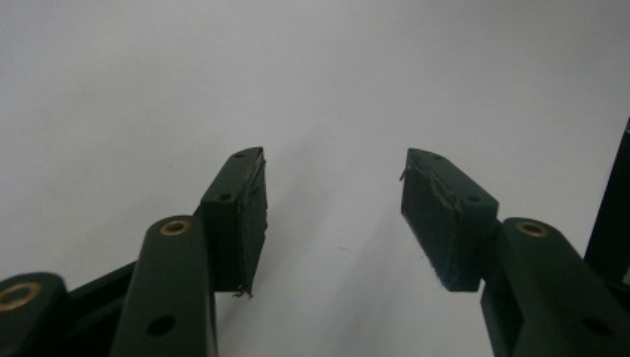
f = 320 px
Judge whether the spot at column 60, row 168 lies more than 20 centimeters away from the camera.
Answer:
nope
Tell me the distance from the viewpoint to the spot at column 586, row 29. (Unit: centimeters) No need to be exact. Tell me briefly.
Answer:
In this image, the depth of the spot at column 586, row 29 is roughly 24 centimeters.
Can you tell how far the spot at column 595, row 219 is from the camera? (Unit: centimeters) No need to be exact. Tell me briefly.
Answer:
The distance between the lens and the spot at column 595, row 219 is 18 centimeters.
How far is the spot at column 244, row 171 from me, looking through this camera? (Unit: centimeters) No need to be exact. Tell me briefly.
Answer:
The estimated depth of the spot at column 244, row 171 from the camera is 9 centimeters.
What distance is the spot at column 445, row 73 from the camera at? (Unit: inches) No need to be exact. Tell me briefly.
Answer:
The distance from the camera to the spot at column 445, row 73 is 8 inches.
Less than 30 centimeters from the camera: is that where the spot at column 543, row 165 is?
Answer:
yep
